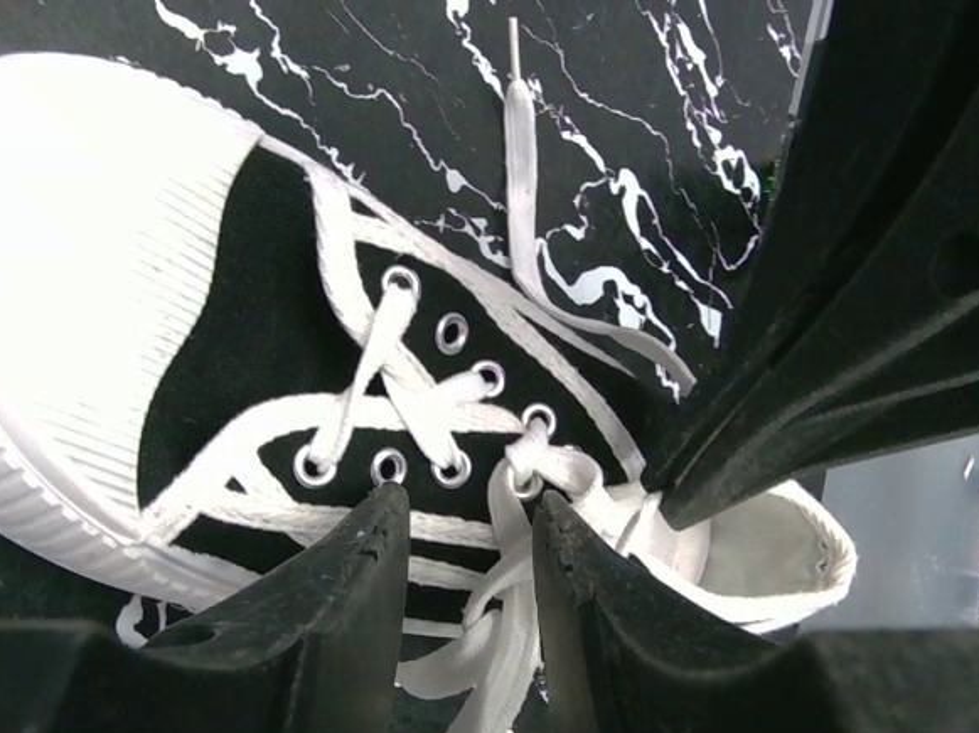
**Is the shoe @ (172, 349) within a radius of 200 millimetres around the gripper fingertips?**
yes

